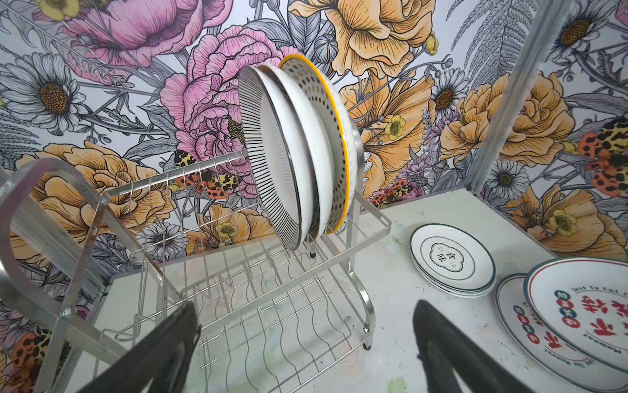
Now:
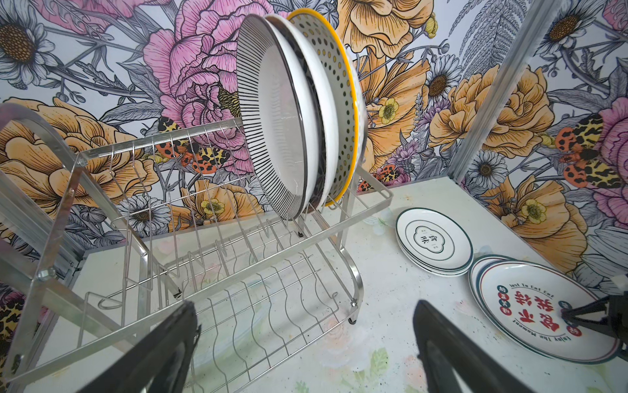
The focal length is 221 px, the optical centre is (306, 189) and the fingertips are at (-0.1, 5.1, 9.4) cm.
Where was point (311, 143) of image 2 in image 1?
[302, 178]
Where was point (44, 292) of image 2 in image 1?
[67, 329]
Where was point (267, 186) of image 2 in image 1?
[273, 213]
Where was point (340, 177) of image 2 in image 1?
[340, 205]
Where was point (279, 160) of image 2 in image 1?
[282, 188]
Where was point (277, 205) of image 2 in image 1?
[282, 233]
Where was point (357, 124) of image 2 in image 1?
[346, 159]
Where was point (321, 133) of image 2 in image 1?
[311, 168]
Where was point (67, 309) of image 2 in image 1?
[86, 343]
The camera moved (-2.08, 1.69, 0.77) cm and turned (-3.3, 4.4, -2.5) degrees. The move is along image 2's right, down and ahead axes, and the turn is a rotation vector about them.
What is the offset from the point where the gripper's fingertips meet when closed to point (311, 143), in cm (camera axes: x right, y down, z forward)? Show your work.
Same point in image 1: (302, 178)
Lens distortion: small, but non-square pixels can throw off triangulation
Estimated depth ~ 17.4 cm
Right of the camera ~ 0.4 cm
Down from the camera ~ -3.4 cm
Offset = (right, down, depth) - fingertips = (0.4, -3.4, 17.4) - (-0.1, 5.1, 9.4) = (0.5, -8.5, 8.0) cm
Between the fingers? no
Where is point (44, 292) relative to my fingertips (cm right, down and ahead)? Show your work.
Same point in image 1: (67, 329)
Lens distortion: small, but non-square pixels can throw off triangulation
Estimated depth ~ 17.0 cm
Right of the camera ~ -20.1 cm
Down from the camera ~ 7.4 cm
Offset = (right, down, depth) - fingertips = (-20.1, 7.4, 17.0) - (-0.1, 5.1, 9.4) = (-20.0, 2.3, 7.6) cm
Between the fingers? no
